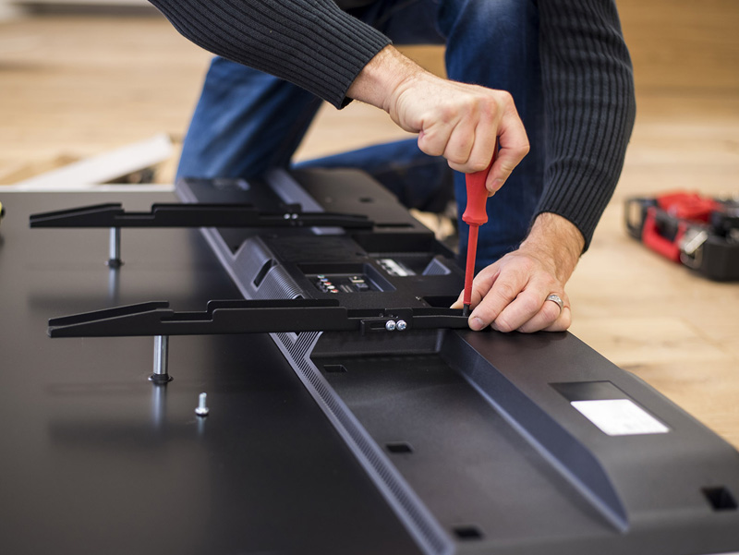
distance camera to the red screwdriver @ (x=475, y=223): 139cm
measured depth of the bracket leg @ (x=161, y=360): 135cm
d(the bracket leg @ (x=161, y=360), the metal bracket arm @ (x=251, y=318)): 10cm
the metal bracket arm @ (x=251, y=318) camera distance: 132cm
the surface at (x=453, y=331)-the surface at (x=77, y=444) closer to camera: the surface at (x=77, y=444)
